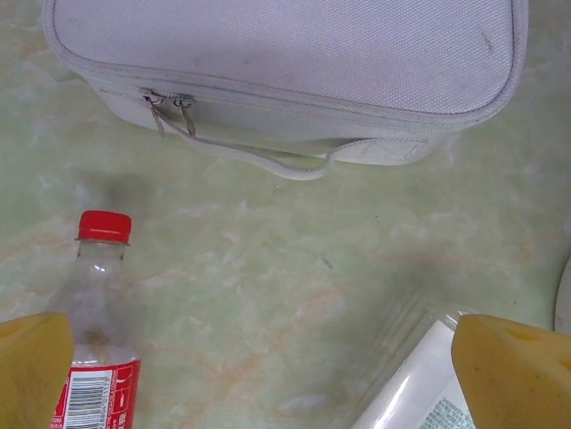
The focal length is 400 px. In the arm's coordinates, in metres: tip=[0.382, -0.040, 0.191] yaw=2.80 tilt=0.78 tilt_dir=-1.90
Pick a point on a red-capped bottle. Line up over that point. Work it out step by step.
Red-capped bottle: at (99, 393)
Spot straight below the gripper: (264, 299)
Gap right in the picture ≈ -0.084 m
Gap up in the picture ≈ -0.048 m
Picture right, in the arm's axes = (cos(yaw), sin(yaw)) = (cos(2.80), sin(2.80)) = (-0.942, 0.335)
Picture up, in the arm's axes = (-sin(yaw), cos(yaw)) = (-0.335, -0.942)
Move = gap right * picture right + gap up * picture up = -0.084 * (-0.942, 0.335) + (-0.048) * (-0.335, -0.942) = (0.095, 0.017) m
New position = tip + move = (0.382, -0.040) + (0.095, 0.017) = (0.477, -0.023) m
Distance to move = sqrt(0.095^2 + 0.017^2) = 0.097 m
Lined up to begin with (within 0.02 m)? 0.097 >= 0.02, so no
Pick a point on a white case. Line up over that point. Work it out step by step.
White case: at (350, 51)
Spot straight below the gripper: (264, 299)
Gap right in the picture ≈ 0.043 m
Gap up in the picture ≈ 0.123 m
Picture right, in the arm's axes = (cos(yaw), sin(yaw)) = (cos(2.80), sin(2.80)) = (-0.942, 0.335)
Picture up, in the arm's axes = (-sin(yaw), cos(yaw)) = (-0.335, -0.942)
Move = gap right * picture right + gap up * picture up = 0.043 * (-0.942, 0.335) + 0.123 * (-0.335, -0.942) = (-0.082, -0.101) m
New position = tip + move = (0.382, -0.040) + (-0.082, -0.101) = (0.300, -0.141) m
Distance to move = sqrt((-0.082)^2 + (-0.101)^2) = 0.130 m
Lined up to begin with (within 0.02 m)? 0.130 >= 0.02, so no
